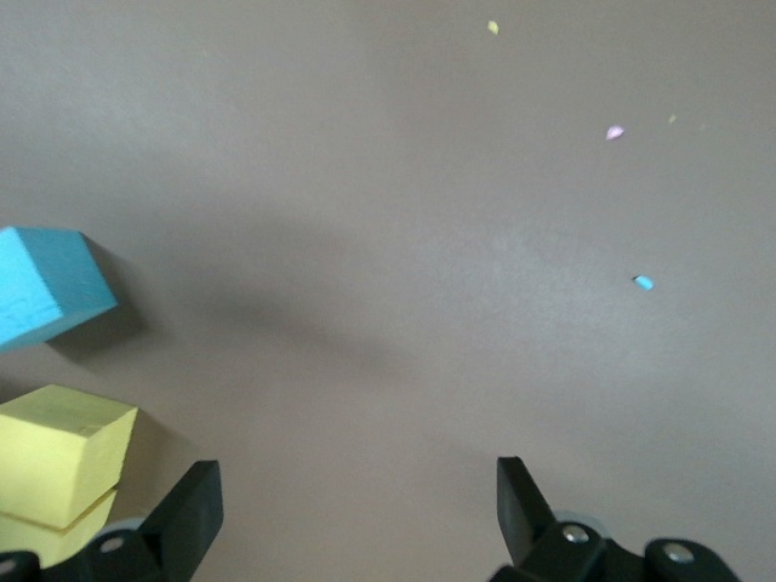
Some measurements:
### Does hugging the left side of the frame give less or more clearance from the light blue block @ (55, 290) than hugging the right side?
Less.

### Dragging the light blue block @ (55, 290) to the right in the image: away from the centre or toward the centre?
Toward the centre.

